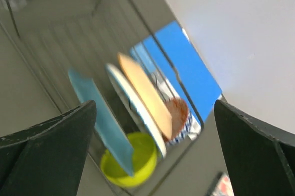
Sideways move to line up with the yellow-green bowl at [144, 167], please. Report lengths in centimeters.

Probably 2.4 cm to the left.

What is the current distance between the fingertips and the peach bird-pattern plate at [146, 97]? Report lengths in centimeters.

Approximately 17.1 cm.

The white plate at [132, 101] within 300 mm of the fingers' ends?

yes

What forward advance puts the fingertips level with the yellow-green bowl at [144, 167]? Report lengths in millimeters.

19 mm or so.

